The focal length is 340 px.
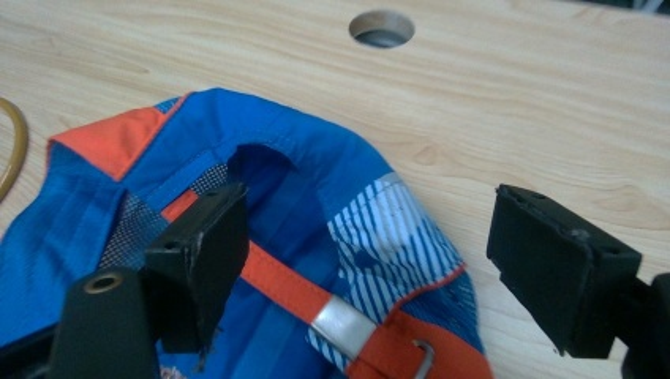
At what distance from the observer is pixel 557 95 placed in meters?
0.219

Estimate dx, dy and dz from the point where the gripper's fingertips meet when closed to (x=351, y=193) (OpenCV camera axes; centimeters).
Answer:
(-0.2, -0.5, 2.6)

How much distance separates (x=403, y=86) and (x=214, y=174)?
0.142 m

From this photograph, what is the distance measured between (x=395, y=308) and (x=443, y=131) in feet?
0.383

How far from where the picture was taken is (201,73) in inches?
9.58

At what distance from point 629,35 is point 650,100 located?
0.068 m

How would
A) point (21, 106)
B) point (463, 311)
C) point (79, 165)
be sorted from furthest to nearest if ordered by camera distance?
point (21, 106) > point (79, 165) > point (463, 311)

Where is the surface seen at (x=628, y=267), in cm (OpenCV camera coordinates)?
(5.5, 1.5, 6.3)

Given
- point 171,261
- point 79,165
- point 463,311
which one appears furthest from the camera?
point 79,165

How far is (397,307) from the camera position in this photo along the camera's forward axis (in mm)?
133

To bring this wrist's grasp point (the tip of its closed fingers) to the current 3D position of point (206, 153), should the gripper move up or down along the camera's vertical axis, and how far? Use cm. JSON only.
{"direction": "up", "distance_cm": 2.1}

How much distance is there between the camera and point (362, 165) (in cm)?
14.0

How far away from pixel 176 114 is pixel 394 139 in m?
0.118

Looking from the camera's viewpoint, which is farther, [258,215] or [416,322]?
[258,215]

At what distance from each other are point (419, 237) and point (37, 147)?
0.234m

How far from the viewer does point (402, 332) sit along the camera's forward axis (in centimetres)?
12.7

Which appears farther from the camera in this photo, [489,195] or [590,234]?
[489,195]

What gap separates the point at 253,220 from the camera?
172 millimetres

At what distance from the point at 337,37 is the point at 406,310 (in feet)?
0.683

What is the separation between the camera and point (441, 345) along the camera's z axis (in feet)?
0.405

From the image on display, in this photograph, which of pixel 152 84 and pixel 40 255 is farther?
pixel 152 84

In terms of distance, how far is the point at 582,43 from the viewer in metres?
0.246

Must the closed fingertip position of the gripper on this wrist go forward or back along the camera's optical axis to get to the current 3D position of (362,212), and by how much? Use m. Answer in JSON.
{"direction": "forward", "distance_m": 0.024}

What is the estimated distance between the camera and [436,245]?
0.130 meters

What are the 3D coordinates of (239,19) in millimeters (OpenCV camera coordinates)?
(-77, -138, 278)

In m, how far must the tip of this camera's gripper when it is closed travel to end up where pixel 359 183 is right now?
0.027

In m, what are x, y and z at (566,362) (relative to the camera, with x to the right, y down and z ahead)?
(0.094, 0.071, 0.138)
